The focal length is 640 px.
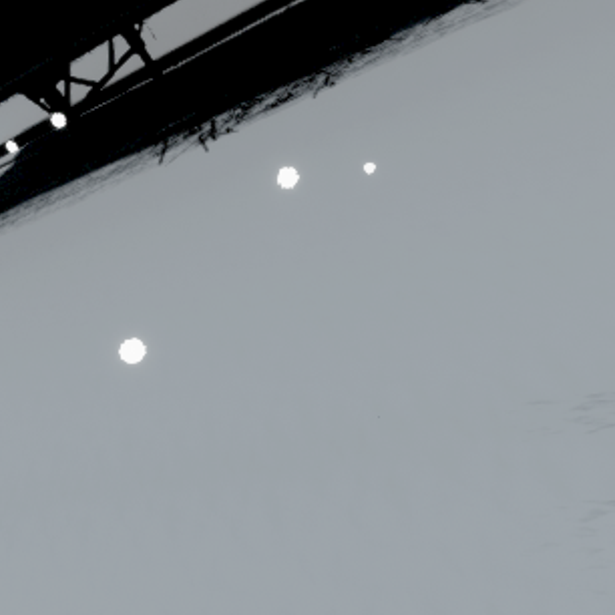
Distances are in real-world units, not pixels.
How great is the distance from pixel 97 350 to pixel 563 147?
3.60 meters

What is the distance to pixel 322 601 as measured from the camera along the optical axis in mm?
2395

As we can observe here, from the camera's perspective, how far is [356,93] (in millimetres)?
6492

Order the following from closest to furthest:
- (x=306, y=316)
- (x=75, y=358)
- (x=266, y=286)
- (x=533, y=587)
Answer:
(x=533, y=587) < (x=306, y=316) < (x=266, y=286) < (x=75, y=358)

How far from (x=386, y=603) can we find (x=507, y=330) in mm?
1440

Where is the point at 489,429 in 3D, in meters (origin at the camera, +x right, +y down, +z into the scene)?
(0.77, 0.52, 2.64)

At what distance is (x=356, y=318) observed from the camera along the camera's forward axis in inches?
147

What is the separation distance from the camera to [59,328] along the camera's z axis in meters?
5.90

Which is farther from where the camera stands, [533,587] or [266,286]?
[266,286]

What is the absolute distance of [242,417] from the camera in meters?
3.56

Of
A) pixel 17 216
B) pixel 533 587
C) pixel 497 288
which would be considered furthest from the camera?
pixel 17 216

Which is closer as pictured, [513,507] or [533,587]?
[533,587]

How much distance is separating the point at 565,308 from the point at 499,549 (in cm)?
127

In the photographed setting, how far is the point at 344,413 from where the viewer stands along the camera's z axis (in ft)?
10.4

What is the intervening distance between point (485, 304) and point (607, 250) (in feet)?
2.04

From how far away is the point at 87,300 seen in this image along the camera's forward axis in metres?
6.04

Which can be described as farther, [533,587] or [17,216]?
[17,216]

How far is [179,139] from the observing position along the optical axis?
27.6 ft

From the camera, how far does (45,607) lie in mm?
3167

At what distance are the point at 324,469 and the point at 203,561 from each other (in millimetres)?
711

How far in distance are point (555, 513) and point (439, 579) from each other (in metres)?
0.49

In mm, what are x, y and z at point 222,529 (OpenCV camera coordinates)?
(-411, 1071, 2971)

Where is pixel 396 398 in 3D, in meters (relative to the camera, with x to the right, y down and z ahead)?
(0.43, 0.45, 3.06)
